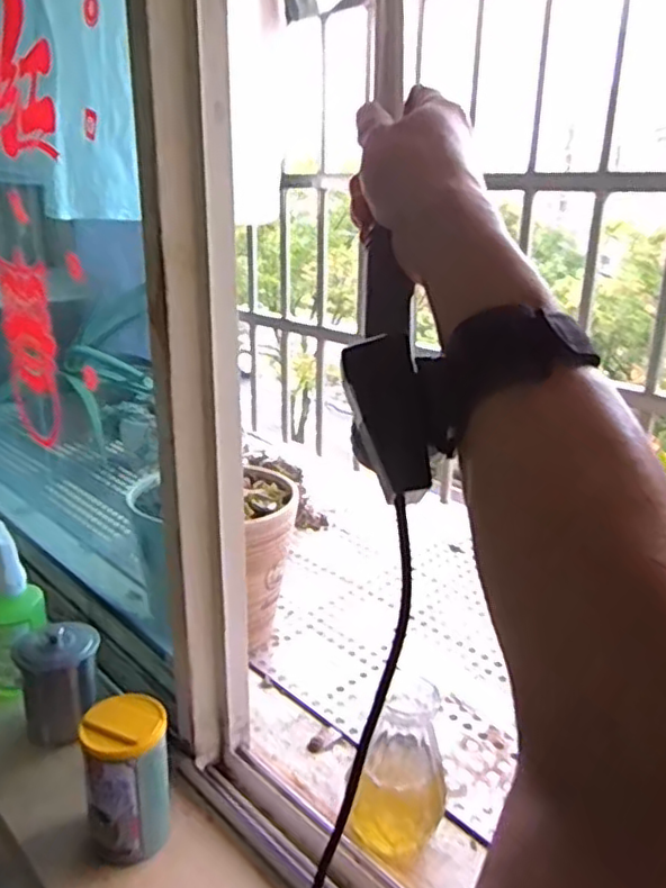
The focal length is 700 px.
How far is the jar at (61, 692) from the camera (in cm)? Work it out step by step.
Opposite edges: (56, 622), (56, 747)
True size ≈ 12.5 cm
Size in the image = 747 − 622 = 125 px
Depth = focal length × true size ÷ size in the image = 700 × 12.5 ÷ 125 = 70.0 cm
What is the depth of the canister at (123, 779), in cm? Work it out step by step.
Opposite edges: (122, 693), (129, 866)
True size ≈ 13.9 cm
Size in the image = √((129 − 122)² + (866 − 693)²) = 173 px
Depth = focal length × true size ÷ size in the image = 700 × 13.9 ÷ 173 = 56.2 cm
